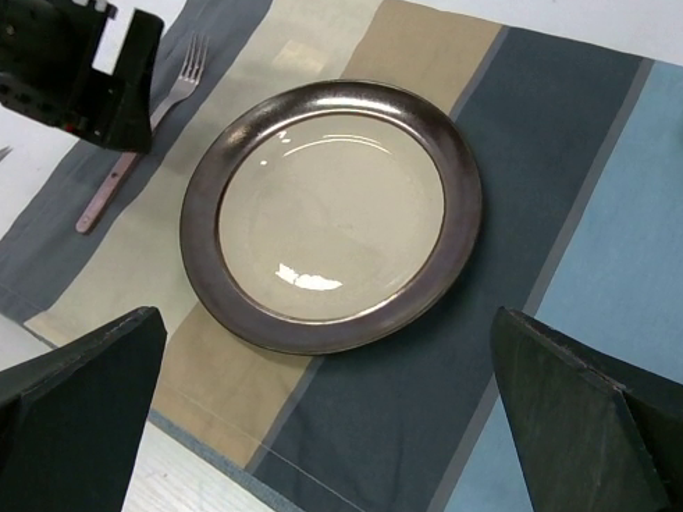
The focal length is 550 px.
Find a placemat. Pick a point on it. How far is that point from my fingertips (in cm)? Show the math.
Where the fingertips would meet: pixel (323, 318), depth ≈ 14.9 cm
Placemat: pixel (632, 244), depth ≈ 36.1 cm
Forward = object depth - fingertip depth = 36.1 - 14.9 = 21.2 cm
Right of the fingertips ≈ 20.5 cm
Down from the fingertips ≈ -1.9 cm
Total distance = sqrt(forward^2 + right^2 + down^2) = sqrt(21.2^2 + 20.5^2 + (-1.9)^2) = 29.6 cm
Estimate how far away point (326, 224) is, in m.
0.410
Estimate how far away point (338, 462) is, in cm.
34.2
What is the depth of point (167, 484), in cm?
36.6
